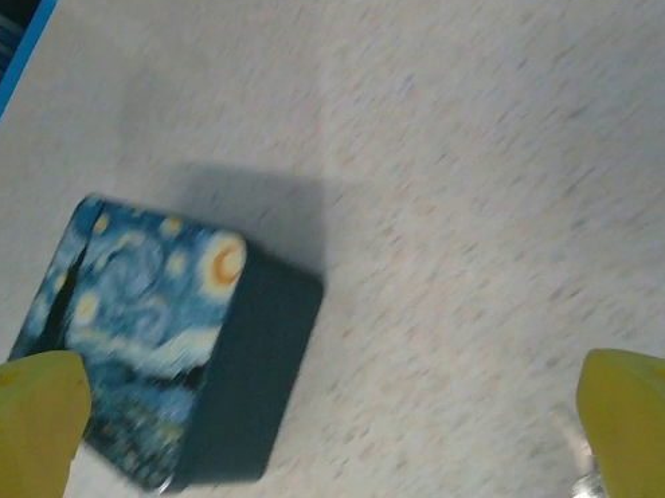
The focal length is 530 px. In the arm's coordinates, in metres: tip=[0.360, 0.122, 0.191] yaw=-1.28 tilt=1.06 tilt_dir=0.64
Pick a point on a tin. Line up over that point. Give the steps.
Tin: at (147, 337)
Going straight down, the gripper lands at: (547, 427)
Offset right in the image: about -0.179 m
Offset up in the image: about 0.047 m
Image right, in the arm's axes = (cos(yaw), sin(yaw)) = (cos(-1.28), sin(-1.28)) = (0.287, -0.958)
Image up, in the arm's axes = (-sin(yaw), cos(yaw)) = (0.958, 0.287)
Move = offset right * image right + offset up * image up = -0.179 * (0.287, -0.958) + 0.047 * (0.958, 0.287) = (-0.006, 0.185) m
New position = tip + move = (0.360, 0.122) + (-0.006, 0.185) = (0.354, 0.307) m
Length of the move = sqrt((-0.006)^2 + 0.185^2) = 0.185 m
Lined up before the move (within 0.02 m)? 0.185 >= 0.02, so no
